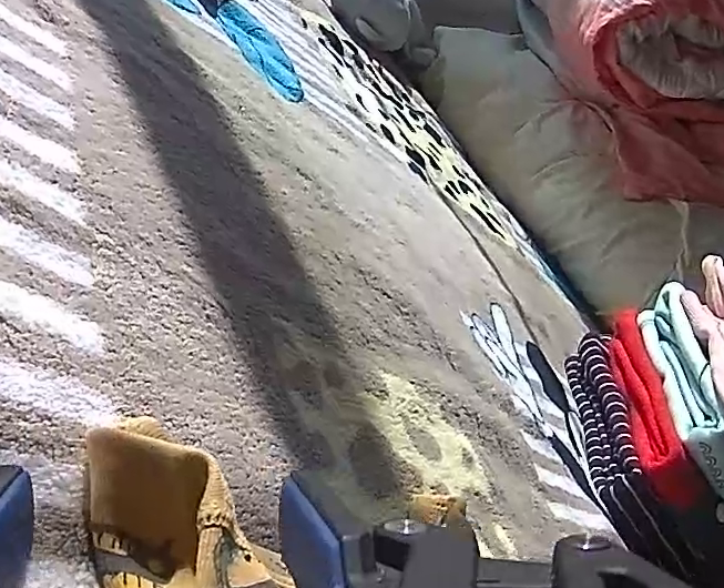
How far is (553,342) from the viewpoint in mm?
680

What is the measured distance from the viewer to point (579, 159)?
0.955 m

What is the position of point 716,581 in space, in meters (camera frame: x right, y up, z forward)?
(0.276, -0.207, 0.553)

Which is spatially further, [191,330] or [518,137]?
[518,137]

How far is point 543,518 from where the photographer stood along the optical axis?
0.404 metres

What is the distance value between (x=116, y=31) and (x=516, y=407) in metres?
0.292

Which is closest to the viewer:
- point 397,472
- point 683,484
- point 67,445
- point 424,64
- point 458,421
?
point 67,445

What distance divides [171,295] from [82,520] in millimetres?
96

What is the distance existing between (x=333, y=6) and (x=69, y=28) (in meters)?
0.709

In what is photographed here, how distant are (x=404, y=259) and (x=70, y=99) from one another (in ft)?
0.799

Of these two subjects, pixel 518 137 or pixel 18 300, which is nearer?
pixel 18 300

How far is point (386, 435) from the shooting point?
30.8cm

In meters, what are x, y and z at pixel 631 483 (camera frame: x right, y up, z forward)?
(0.184, -0.122, 0.522)

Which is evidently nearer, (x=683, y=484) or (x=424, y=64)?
(x=683, y=484)

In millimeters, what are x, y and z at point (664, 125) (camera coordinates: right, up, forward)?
(374, 197, 944)

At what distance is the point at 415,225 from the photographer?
554mm

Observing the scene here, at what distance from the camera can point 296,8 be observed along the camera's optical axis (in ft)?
2.480

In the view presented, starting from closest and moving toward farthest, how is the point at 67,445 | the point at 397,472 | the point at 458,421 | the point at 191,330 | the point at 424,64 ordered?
the point at 67,445 < the point at 191,330 < the point at 397,472 < the point at 458,421 < the point at 424,64

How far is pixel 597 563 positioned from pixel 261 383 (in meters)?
0.166

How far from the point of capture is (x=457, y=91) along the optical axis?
3.414 ft

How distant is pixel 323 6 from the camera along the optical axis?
36.41 inches

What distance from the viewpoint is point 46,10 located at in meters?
0.290

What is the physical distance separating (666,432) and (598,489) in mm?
61
